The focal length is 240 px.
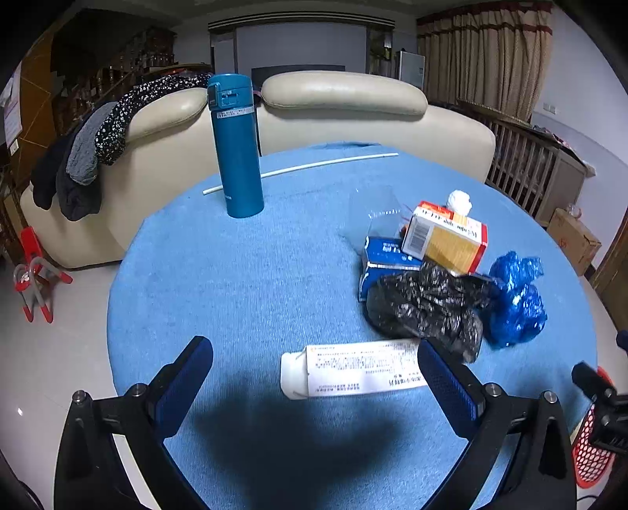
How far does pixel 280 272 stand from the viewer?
11.18 inches

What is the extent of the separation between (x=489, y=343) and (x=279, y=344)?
22.3 centimetres

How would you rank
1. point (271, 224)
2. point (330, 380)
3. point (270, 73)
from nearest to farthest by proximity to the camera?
point (330, 380) → point (271, 224) → point (270, 73)

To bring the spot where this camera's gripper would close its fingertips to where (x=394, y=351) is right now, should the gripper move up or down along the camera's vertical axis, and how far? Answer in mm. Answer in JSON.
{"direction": "down", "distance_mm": 36}

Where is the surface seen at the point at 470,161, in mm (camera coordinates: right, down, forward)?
(601, -415, 716)

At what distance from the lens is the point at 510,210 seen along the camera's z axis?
1.459 ft

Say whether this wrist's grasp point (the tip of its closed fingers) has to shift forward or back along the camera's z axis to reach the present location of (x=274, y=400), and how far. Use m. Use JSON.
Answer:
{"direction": "forward", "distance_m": 0.044}

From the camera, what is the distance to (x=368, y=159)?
1.997ft

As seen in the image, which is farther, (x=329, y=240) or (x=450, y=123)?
(x=450, y=123)

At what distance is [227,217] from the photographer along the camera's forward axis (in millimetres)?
379

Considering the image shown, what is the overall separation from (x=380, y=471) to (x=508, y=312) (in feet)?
0.58

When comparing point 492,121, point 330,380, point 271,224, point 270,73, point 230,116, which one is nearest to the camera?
point 330,380

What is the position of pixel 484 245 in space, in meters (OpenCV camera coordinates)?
(0.161, -0.022, 0.187)

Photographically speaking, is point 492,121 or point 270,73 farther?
point 270,73

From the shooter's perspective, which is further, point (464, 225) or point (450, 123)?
point (450, 123)

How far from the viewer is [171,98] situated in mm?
524

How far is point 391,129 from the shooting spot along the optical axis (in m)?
0.67

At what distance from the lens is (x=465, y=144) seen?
672mm

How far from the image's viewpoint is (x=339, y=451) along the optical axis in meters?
0.14

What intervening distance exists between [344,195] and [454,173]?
1.357ft

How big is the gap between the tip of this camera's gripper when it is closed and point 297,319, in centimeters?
10.7

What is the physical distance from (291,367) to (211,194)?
1.302ft

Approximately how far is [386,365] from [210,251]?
0.26m

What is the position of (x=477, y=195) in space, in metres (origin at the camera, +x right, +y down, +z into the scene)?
(0.408, -0.184, 0.482)

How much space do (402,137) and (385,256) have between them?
26.00 inches

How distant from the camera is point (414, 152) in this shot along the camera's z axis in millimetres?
719

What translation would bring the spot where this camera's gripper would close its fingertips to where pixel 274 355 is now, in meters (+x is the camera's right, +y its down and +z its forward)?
(-0.034, 0.042, 0.076)
